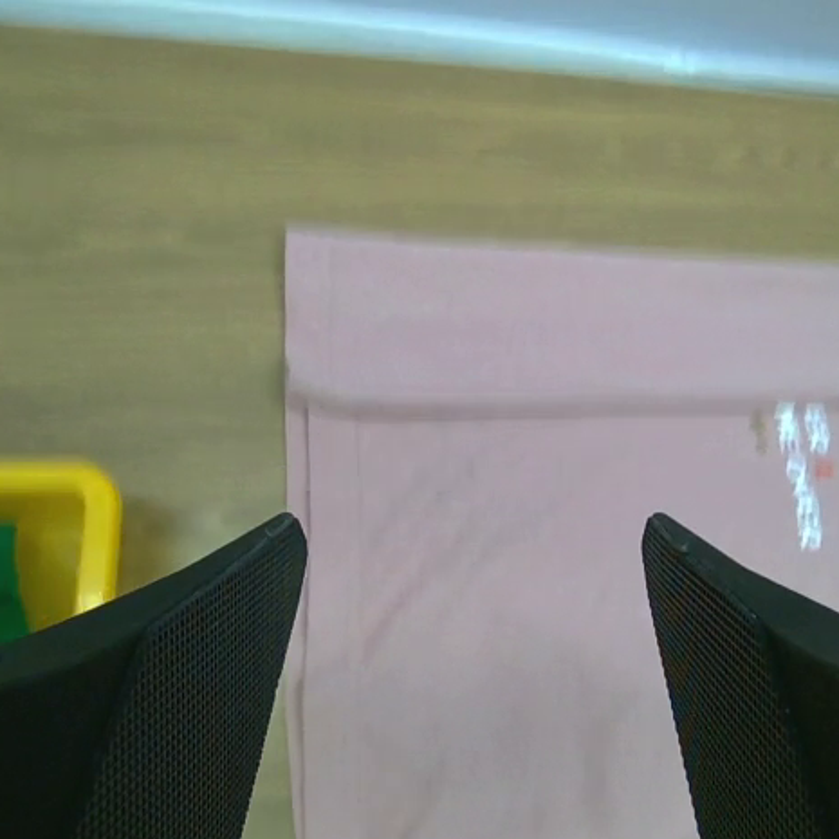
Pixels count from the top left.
Q: Is the horizontal gap from the yellow basket @ [64, 504] to the right edge bigger than half the image width?
A: Yes
Q: What sign is the yellow basket @ [64, 504]'s horizontal offset from centre if rightward counts as positive, negative or positive?
A: Negative
